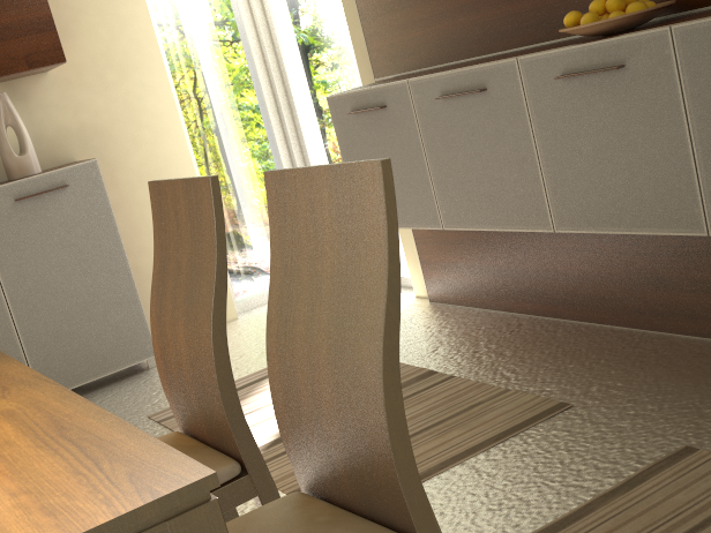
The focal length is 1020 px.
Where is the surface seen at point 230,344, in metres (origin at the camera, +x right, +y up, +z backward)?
(-0.60, -0.38, -4.92)

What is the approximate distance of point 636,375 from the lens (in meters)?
3.20

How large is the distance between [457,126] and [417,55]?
765 mm

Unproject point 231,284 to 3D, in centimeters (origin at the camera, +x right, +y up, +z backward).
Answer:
(-67, -10, -550)

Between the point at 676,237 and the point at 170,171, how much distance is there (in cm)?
275

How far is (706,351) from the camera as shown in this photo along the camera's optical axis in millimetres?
3246

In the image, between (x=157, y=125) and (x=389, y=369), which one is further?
(x=157, y=125)

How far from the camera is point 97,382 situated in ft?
15.9

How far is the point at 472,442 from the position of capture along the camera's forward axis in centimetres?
300

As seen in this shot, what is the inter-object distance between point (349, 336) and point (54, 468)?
1.61 feet

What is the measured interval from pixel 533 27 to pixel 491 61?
35 centimetres

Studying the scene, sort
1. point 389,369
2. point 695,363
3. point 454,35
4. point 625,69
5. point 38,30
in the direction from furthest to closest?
point 38,30, point 454,35, point 695,363, point 625,69, point 389,369

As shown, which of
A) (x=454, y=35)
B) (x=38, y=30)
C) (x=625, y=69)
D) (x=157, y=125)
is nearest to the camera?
(x=625, y=69)

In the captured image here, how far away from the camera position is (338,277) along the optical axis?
1.56 m

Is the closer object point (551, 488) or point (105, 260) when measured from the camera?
point (551, 488)

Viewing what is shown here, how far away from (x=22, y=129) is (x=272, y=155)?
1.45 m

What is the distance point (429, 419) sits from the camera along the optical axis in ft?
10.7

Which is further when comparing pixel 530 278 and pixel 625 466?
pixel 530 278

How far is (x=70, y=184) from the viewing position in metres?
4.60

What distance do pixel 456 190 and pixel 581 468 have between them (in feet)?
4.29

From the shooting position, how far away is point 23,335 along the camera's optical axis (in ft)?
14.8

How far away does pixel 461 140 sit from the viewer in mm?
3553

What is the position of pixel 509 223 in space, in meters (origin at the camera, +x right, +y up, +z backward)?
(0.52, 0.15, -3.47)
